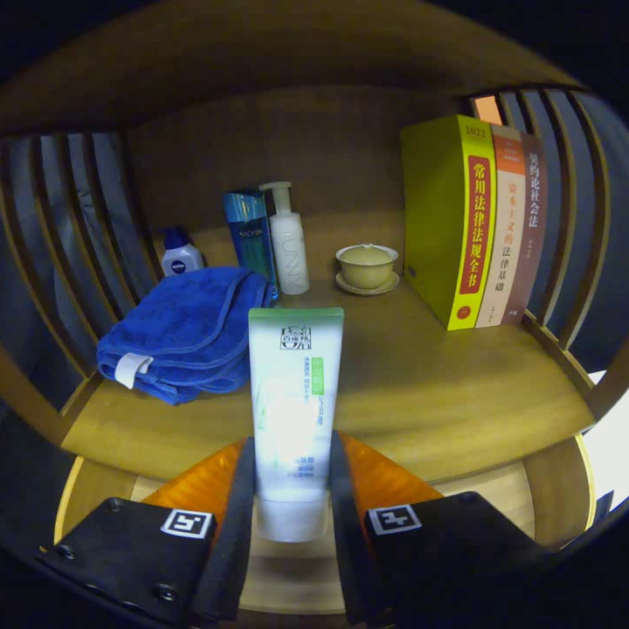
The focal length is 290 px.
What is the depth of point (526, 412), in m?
0.176
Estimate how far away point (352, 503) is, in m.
0.075
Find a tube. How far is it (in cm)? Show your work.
Location: (293, 411)
Edges: (253, 425), (333, 425)
Size in the image = 333 - 253 = 80 px
Actual size ≈ 3.4 cm
Depth = focal length · actual size / size in the image = 290 · 3.4 / 80 = 12.3 cm
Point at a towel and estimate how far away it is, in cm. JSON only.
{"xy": [184, 332], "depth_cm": 24.8}
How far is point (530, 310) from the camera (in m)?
0.263
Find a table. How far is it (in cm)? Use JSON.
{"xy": [425, 385], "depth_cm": 23.2}
